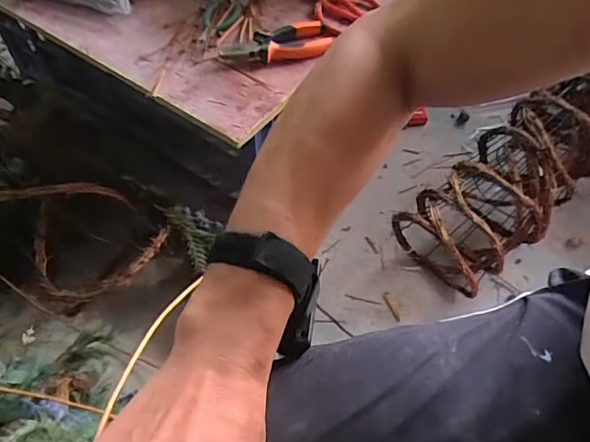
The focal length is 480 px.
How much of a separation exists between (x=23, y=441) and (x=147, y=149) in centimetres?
64.1

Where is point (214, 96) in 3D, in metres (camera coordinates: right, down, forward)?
(-0.097, -0.151, 0.579)

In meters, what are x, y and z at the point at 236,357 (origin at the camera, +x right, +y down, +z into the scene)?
(-0.033, 0.078, 0.274)

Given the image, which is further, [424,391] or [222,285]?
[424,391]

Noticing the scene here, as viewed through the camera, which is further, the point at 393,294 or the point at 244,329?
the point at 393,294

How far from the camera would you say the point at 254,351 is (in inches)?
11.03

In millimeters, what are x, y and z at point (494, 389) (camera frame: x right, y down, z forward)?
(144, 122, 345)

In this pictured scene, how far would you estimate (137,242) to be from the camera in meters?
0.848

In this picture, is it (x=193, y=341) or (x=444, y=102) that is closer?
(x=193, y=341)

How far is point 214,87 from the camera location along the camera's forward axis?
23.05 inches

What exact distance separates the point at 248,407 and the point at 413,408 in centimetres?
12.3

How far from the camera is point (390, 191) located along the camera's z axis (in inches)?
41.34

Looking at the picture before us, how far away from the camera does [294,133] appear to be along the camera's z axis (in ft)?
1.025

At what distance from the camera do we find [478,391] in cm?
34.3

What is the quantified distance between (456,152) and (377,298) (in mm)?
433

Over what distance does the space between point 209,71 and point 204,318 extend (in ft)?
1.306

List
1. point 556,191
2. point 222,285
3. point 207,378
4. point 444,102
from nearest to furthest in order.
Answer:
point 207,378
point 222,285
point 444,102
point 556,191

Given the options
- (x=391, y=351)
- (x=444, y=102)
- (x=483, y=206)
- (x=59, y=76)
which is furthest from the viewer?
(x=59, y=76)

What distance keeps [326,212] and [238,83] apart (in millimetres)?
328

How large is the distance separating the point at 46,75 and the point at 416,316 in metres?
1.031

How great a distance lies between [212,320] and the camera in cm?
28.8

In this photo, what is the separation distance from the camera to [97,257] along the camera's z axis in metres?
0.876

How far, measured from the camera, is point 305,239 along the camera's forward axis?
0.311 metres
